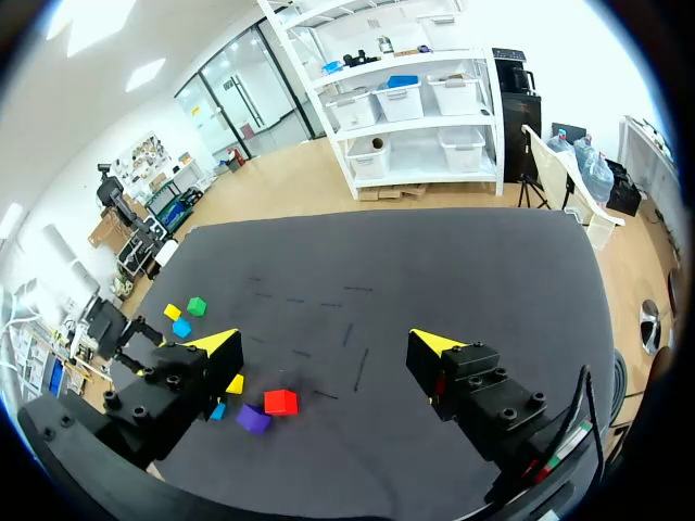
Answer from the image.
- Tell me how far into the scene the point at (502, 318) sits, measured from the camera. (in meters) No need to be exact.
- 0.2 metres
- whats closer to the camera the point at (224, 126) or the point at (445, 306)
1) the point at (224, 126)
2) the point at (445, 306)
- 2
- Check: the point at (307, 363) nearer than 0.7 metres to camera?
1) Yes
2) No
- 1
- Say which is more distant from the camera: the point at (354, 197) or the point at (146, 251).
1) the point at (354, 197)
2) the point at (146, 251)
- 2
